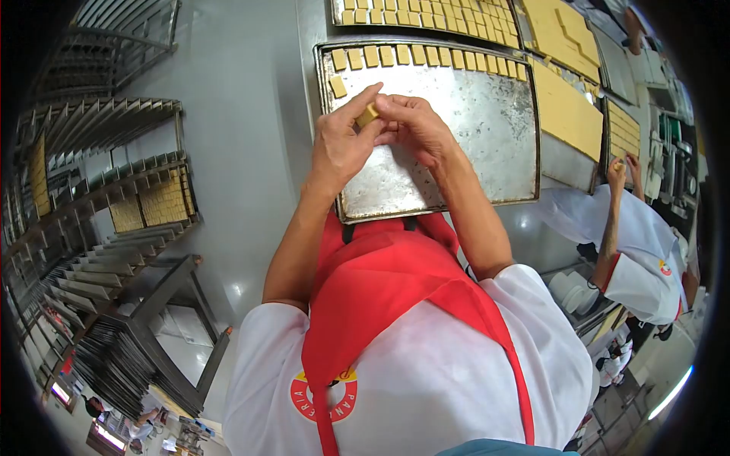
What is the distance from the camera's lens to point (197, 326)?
4.360 ft

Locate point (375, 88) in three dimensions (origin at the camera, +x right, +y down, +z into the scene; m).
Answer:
(0.023, -0.188, 0.257)

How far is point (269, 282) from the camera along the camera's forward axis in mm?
348

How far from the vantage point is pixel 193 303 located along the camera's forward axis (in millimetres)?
1316

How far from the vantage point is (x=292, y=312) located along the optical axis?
0.30m

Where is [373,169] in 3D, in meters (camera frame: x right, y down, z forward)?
(0.028, -0.115, 0.395)

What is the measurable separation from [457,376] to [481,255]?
0.23m

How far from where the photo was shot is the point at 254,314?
0.29 m

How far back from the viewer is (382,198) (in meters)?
0.41

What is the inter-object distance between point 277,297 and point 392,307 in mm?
209

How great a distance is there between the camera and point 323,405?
0.547ft

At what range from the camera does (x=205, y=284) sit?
1.48 metres

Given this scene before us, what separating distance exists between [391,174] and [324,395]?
35.0 cm

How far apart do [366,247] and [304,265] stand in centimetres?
12.1

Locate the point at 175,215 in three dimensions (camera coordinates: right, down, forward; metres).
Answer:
(-1.033, -0.113, 1.036)

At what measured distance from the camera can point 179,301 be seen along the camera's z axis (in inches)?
50.02
